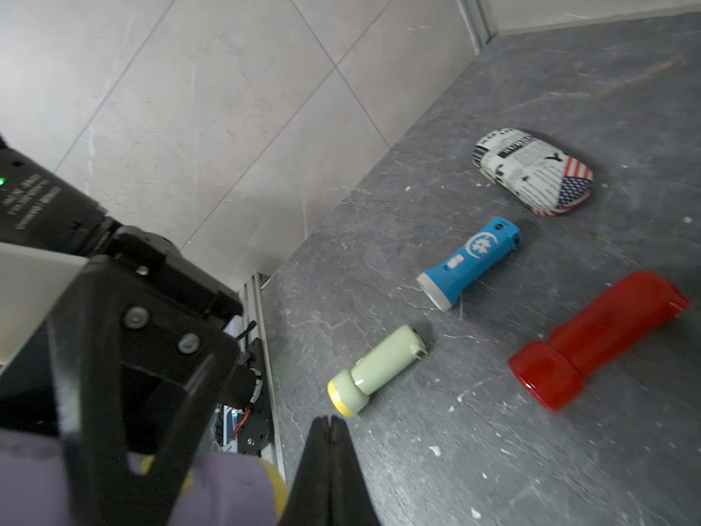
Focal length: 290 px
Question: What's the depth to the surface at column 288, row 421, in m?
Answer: It's roughly 0.428 meters from the lens.

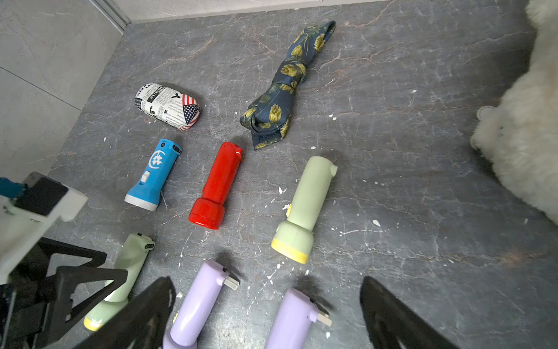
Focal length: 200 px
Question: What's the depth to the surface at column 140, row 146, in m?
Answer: It's roughly 0.397 meters from the lens.

